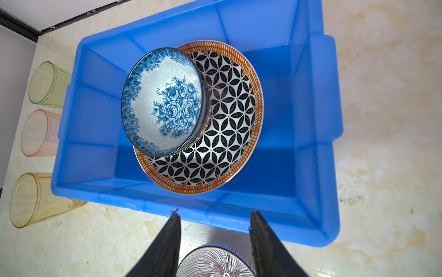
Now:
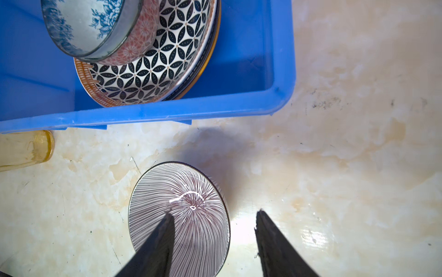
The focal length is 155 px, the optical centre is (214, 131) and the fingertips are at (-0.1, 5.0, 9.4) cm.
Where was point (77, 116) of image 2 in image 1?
[145, 206]
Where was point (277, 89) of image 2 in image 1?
[325, 233]
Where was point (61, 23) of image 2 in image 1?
[132, 118]
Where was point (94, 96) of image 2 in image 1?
[147, 171]
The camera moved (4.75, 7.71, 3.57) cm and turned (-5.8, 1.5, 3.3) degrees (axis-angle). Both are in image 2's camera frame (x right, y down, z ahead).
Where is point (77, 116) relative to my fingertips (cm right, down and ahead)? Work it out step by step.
Same point in image 1: (145, 206)
Lens distortion: small, but non-square pixels can throw off triangulation
Depth by eye ≈ 14.1 cm
Right of the camera ≈ -12.5 cm
Down from the camera ≈ -1.2 cm
Offset = (right, down, depth) - fingertips = (-12.5, -1.2, 14.1) - (-0.1, 5.0, 9.4) = (-12.4, -6.2, 4.7) cm
Would the fingertips close on that exact spot? no
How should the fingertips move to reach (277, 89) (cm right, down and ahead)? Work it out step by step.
Same point in image 1: (325, 233)
Lens distortion: small, but non-square pixels can throw off triangulation
Depth by eye ≈ 9.0 cm
Right of the camera = (x - centre x) × depth / focal length = (277 - 214) × 9.0 / 155 = 3.7 cm
Down from the camera = (y - centre y) × depth / focal length = (89 - 131) × 9.0 / 155 = -2.4 cm
Offset = (right, down, depth) - fingertips = (3.7, -2.4, 9.0) - (-0.1, 5.0, 9.4) = (3.8, -7.4, -0.4) cm
Would the fingertips close on that exact spot? no
